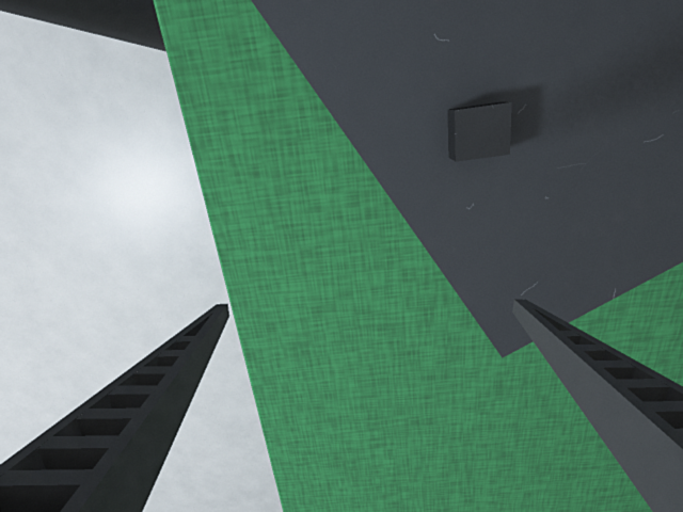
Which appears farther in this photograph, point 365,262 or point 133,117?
point 133,117

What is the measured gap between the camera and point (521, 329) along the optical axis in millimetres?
267

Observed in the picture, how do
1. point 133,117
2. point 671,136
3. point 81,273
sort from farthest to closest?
point 81,273 → point 133,117 → point 671,136

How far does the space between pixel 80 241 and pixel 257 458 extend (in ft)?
2.72

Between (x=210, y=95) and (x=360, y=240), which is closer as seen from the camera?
(x=210, y=95)

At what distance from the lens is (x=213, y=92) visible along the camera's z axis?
0.21 m

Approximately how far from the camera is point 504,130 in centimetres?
20.1

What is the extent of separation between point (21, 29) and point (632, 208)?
1.05 m

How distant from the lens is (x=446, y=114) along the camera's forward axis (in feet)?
0.69

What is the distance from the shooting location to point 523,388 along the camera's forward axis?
29.0cm

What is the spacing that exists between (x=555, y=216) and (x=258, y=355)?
0.22 meters

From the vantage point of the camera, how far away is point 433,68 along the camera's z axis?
0.20 metres

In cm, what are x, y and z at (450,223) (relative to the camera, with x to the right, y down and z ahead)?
(6.8, -2.0, 23.7)

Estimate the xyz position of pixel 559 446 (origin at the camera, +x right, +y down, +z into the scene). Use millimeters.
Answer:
(181, 158, 313)

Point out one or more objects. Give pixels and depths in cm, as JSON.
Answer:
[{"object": "block", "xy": [479, 131], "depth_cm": 20.1}]

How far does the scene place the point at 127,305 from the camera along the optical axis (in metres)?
1.00

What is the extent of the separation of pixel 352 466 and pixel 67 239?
3.064 ft

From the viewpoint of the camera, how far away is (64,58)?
771 millimetres
